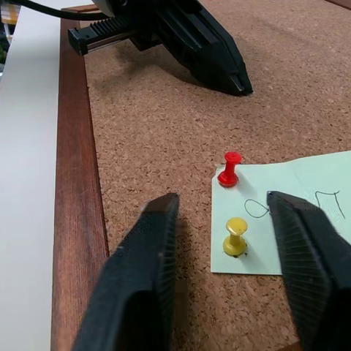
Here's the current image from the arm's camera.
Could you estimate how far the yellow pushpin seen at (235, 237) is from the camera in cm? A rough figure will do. 9 centimetres
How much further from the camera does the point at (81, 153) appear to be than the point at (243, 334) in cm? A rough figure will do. 6 centimetres
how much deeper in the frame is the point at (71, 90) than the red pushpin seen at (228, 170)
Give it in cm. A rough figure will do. 7 centimetres
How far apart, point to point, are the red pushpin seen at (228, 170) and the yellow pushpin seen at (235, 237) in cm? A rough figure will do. 3 centimetres
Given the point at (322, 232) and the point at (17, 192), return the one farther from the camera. The point at (17, 192)
